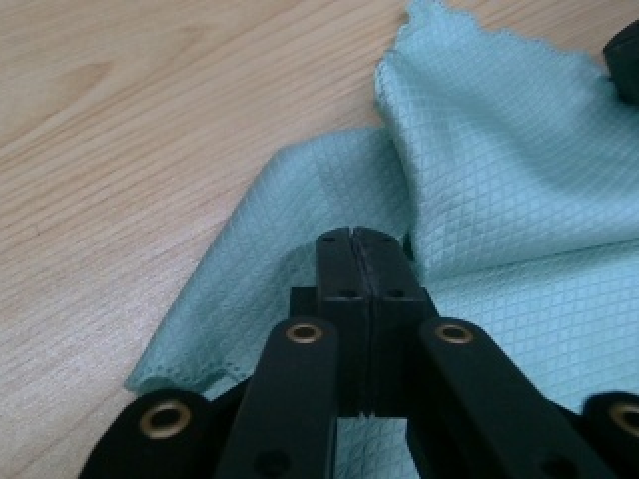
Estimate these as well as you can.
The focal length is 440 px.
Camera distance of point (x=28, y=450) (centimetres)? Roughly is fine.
Its depth is about 9 cm.
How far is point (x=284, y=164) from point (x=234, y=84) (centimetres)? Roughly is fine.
About 5 cm, straight-line.
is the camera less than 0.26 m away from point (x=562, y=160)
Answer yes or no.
yes
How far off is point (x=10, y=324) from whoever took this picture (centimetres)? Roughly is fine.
Looks like 10 cm.
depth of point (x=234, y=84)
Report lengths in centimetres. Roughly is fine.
Close to 14 cm.
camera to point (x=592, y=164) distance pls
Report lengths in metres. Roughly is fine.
About 0.12 m from the camera.
